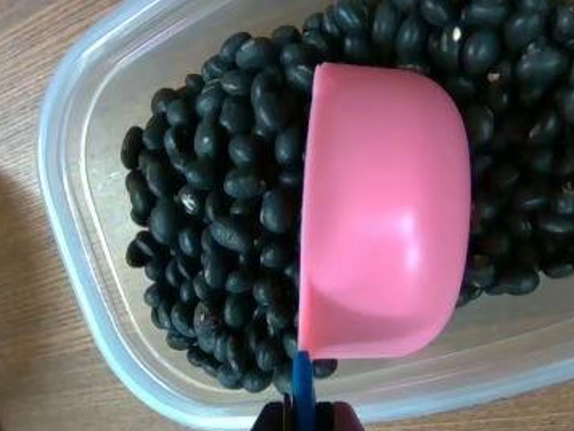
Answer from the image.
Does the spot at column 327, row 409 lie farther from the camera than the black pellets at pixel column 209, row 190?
No.
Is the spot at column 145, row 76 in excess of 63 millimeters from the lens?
Yes.
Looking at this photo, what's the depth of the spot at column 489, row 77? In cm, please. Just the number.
13.3
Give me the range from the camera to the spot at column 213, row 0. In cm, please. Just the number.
13.4
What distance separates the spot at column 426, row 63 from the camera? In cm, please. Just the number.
13.8
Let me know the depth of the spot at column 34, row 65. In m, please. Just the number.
0.243
